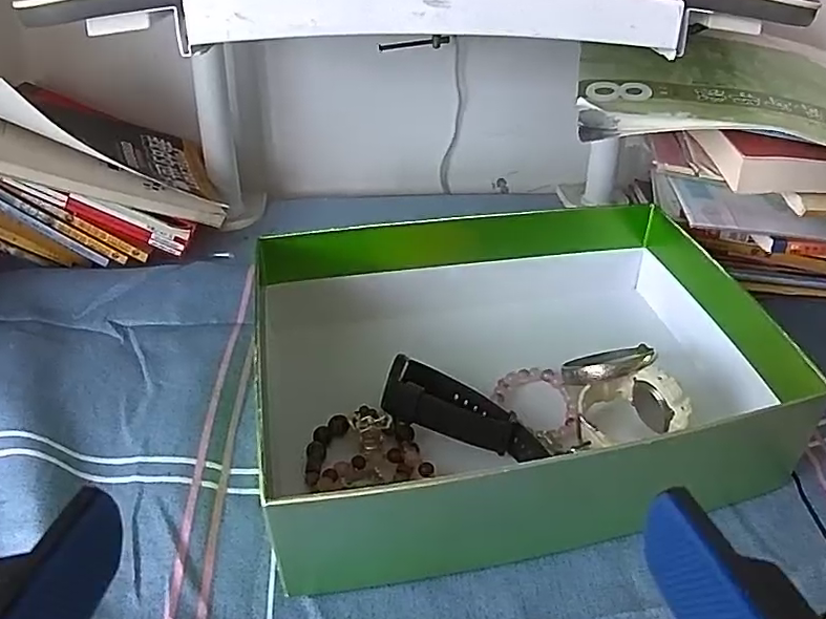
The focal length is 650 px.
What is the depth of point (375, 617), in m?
0.260
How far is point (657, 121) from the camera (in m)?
0.342
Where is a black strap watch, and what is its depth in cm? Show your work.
Pixel: (454, 404)
Opposite edges: (386, 382), (548, 448)
Apparent size = √((548 - 386)² + (448 - 382)²) = 175 px
Actual size ≈ 9.2 cm
Depth = focal length × actual size / apparent size = 650 × 9.2 / 175 = 34.2 cm
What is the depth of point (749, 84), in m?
0.363
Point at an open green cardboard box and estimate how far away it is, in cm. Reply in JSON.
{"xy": [538, 525], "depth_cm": 26.2}
